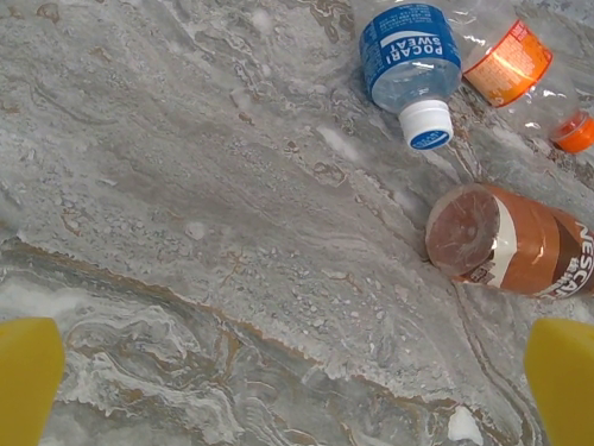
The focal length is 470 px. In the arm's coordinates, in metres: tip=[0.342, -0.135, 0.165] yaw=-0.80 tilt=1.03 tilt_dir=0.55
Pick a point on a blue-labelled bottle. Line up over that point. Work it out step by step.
Blue-labelled bottle: at (409, 55)
Spot straight below the gripper: (183, 405)
Offset right in the image ≈ 0.108 m
Offset up in the image ≈ 0.195 m
Image right, in the arm's axes = (cos(yaw), sin(yaw)) = (cos(-0.80), sin(-0.80)) = (0.697, -0.717)
Image up, in the arm's axes = (-sin(yaw), cos(yaw)) = (0.717, 0.697)
Move = offset right × image right + offset up × image up = 0.108 × (0.697, -0.717) + 0.195 × (0.717, 0.697) = (0.215, 0.058) m
New position = tip + move = (0.342, -0.135) + (0.215, 0.058) = (0.557, -0.077) m
Distance to move = √(0.215² + 0.058²) = 0.223 m
Lined up to begin with (within 0.02 m)? 0.223 ≥ 0.02, so no
